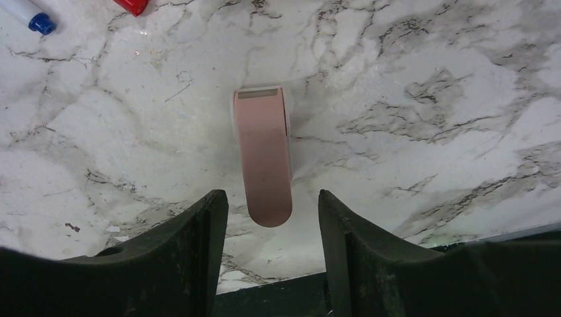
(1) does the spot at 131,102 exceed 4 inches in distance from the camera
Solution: Yes
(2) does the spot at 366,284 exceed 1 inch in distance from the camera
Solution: Yes
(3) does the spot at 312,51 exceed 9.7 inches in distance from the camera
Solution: No
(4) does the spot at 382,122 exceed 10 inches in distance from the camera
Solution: No
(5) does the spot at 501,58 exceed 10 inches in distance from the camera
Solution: No
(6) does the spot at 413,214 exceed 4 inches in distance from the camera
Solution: Yes
